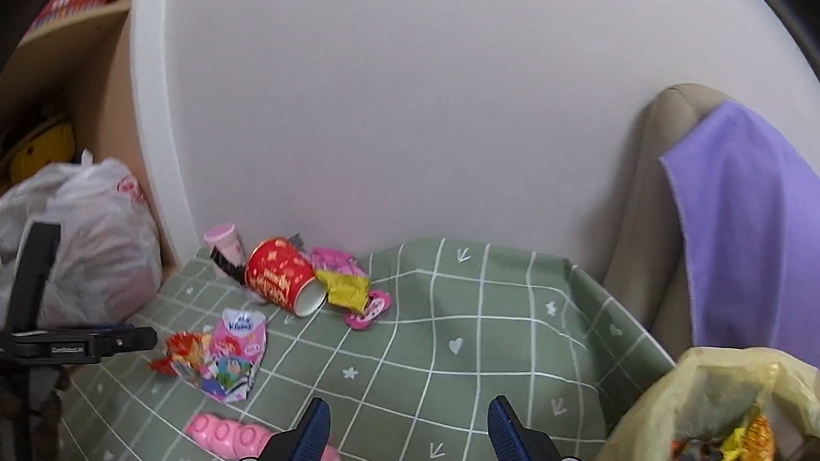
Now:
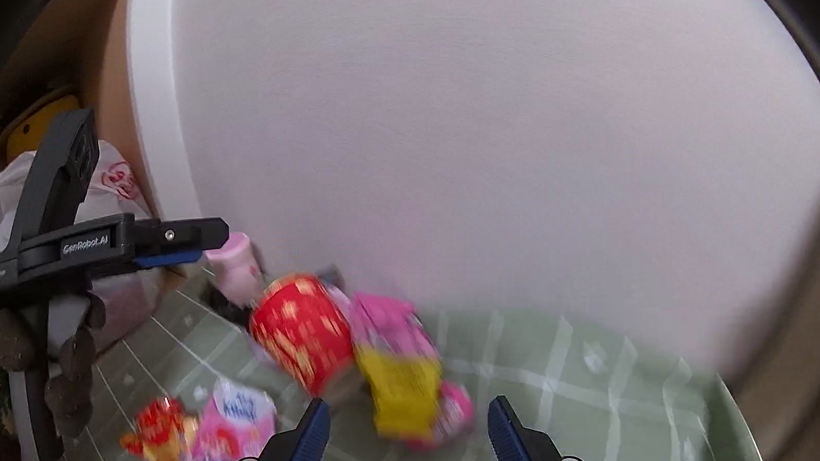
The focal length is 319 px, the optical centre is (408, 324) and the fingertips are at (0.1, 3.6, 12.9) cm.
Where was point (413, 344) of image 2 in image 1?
[353, 273]
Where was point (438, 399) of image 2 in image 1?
[368, 298]
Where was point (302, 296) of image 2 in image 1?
[279, 247]
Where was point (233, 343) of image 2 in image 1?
[230, 296]
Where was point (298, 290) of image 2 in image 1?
[276, 245]
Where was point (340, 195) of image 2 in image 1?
[299, 185]
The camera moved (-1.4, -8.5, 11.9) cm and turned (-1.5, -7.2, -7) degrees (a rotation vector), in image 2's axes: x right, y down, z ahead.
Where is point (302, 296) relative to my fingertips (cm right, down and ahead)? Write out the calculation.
Same point in image 1: (279, 247)
Lens distortion: too large to triangulate
Estimated depth ≈ 20.7 cm
Right of the camera ≈ -7.2 cm
Down from the camera ≈ -1.9 cm
From the fingertips = (right, down, depth) − fingertips = (-7.2, -1.9, 20.7) − (0.1, 3.6, 12.9) = (-7.3, -5.5, 7.8) cm
Between the fingers? no
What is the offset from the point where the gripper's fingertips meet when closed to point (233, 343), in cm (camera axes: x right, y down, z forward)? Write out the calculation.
Same point in image 1: (230, 296)
Lens distortion: too large to triangulate
Estimated depth ≈ 25.1 cm
Right of the camera ≈ -15.4 cm
Down from the camera ≈ 1.7 cm
From the fingertips = (right, down, depth) − fingertips = (-15.4, 1.7, 25.1) − (0.1, 3.6, 12.9) = (-15.5, -1.9, 12.2) cm
Between the fingers? no
